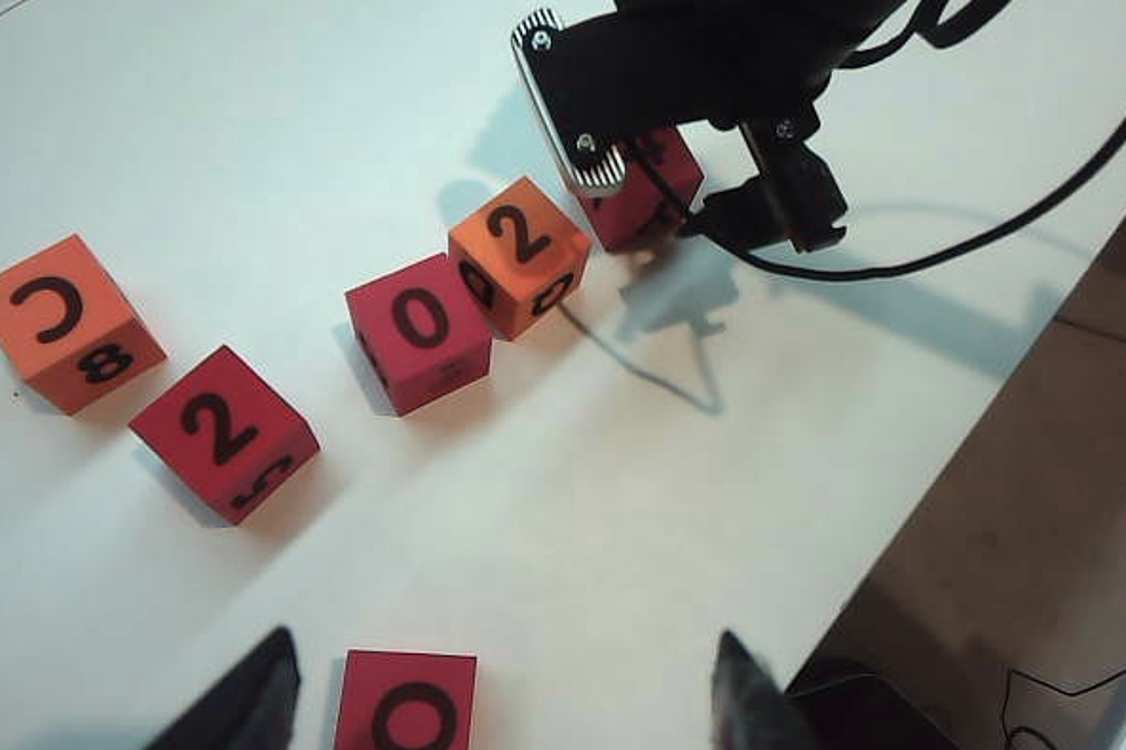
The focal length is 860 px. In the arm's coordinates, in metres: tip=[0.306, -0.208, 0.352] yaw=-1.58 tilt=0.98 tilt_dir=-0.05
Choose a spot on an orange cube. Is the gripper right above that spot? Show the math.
Orange cube: at (54, 310)
Going straight down, the gripper lands at: (507, 738)
Offset right in the image ~ -0.205 m
Offset up in the image ~ 0.159 m
Image right, in the arm's axes = (cos(yaw), sin(yaw)) = (cos(-1.58), sin(-1.58)) = (-0.009, -1.000)
Image up, in the arm's axes = (-sin(yaw), cos(yaw)) = (1.000, -0.009)
Move = offset right * image right + offset up * image up = -0.205 * (-0.009, -1.000) + 0.159 * (1.000, -0.009) = (0.161, 0.204) m
Target = tip + move = (0.306, -0.208) + (0.161, 0.204) = (0.467, -0.004) m
Distance to move = sqrt(0.161**2 + 0.204**2) = 0.260 m
Lined up (within 0.02 m)? 0.260 >= 0.02, so no
